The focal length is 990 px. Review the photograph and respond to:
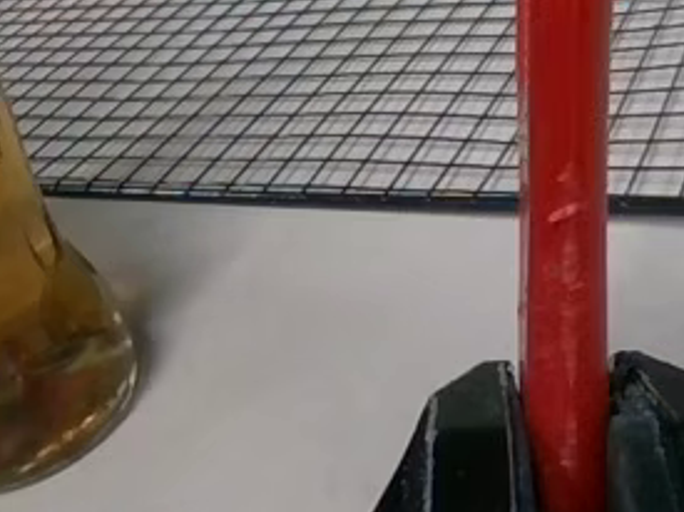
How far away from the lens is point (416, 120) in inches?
11.31

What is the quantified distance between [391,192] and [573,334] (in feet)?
0.595

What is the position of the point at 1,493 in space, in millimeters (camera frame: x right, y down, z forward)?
(-72, 51, 217)

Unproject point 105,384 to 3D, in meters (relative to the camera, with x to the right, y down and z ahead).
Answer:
(-0.051, 0.028, 0.221)

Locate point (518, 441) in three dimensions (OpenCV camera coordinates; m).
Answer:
(0.014, 0.015, 0.078)

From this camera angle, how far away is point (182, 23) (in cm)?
39.3

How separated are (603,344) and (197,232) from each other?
20.1 centimetres

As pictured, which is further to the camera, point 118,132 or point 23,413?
point 118,132

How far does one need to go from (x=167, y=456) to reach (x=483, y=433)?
0.143 meters

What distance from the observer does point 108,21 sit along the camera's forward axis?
413 mm

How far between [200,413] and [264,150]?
0.100 meters

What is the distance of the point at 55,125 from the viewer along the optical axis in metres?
0.345

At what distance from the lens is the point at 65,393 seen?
8.46 inches

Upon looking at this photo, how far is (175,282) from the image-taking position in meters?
0.257

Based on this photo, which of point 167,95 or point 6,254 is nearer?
point 6,254

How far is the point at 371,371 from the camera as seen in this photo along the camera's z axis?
0.211 meters

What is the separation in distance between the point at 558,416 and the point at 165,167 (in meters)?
0.237

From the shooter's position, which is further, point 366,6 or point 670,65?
point 366,6

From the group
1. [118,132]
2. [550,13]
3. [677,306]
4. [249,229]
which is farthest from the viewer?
[118,132]

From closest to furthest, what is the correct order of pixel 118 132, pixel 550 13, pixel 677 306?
pixel 550 13, pixel 677 306, pixel 118 132

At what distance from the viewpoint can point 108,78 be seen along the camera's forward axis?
1.201 feet

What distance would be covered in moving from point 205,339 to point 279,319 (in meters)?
0.018

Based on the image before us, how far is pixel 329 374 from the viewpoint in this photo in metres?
0.215
